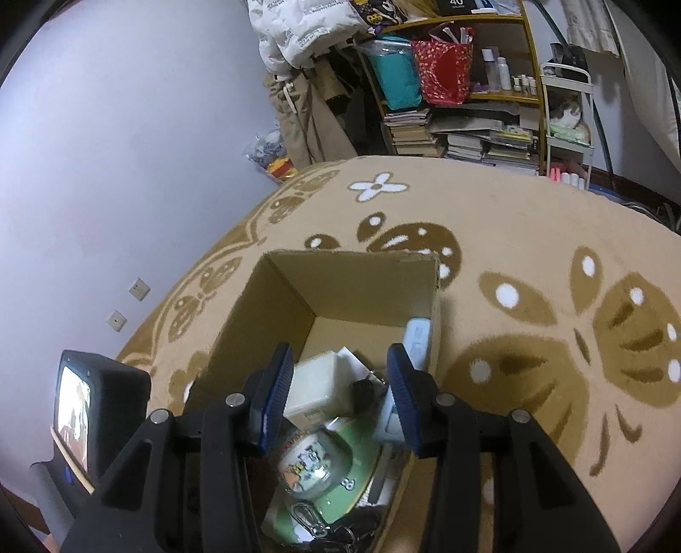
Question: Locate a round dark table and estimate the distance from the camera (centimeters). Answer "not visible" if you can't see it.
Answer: not visible

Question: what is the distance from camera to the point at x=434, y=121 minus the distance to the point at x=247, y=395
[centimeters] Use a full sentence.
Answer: Relative to the camera, the point at x=434, y=121 is deeper than the point at x=247, y=395 by 81.6 cm.

